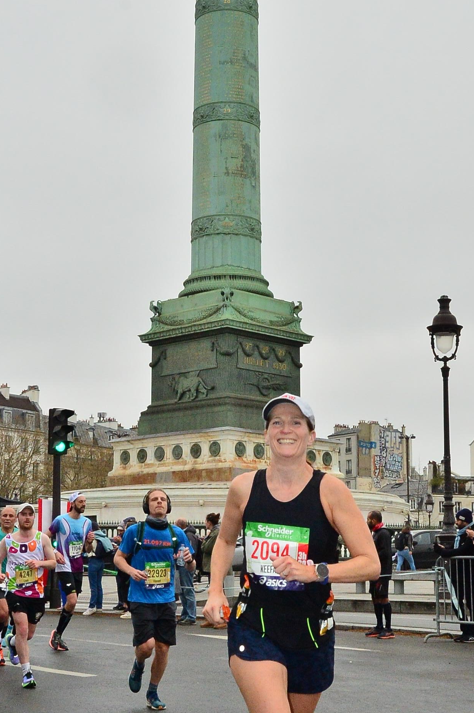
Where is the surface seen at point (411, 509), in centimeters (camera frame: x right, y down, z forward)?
(900, 786, 6381)

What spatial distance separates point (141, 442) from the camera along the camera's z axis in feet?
138

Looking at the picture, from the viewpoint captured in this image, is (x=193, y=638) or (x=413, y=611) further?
(x=413, y=611)

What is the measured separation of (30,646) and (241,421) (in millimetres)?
24210

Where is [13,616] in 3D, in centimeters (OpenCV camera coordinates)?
(-207, 241, 1137)

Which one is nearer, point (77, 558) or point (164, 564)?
point (164, 564)

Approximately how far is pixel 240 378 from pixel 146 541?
29.7m

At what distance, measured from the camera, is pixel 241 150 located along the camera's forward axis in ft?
137

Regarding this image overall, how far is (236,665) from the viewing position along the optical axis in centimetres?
438

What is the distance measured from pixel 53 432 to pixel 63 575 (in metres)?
8.49

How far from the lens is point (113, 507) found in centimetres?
3941

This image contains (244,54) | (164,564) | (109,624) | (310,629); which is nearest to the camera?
(310,629)

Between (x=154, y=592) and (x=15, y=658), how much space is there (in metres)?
4.38

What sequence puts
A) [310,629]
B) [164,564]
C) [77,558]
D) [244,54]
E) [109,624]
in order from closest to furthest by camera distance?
[310,629]
[164,564]
[77,558]
[109,624]
[244,54]

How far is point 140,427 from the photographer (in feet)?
140

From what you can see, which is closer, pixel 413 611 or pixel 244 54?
pixel 413 611

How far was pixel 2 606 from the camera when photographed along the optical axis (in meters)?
12.4

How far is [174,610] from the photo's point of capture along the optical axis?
1023cm

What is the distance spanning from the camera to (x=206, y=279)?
4138cm

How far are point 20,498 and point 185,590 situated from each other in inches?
1765

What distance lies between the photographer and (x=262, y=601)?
14.5 ft

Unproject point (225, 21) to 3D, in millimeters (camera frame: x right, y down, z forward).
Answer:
(-400, -11458, 42041)

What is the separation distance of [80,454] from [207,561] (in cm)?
5288
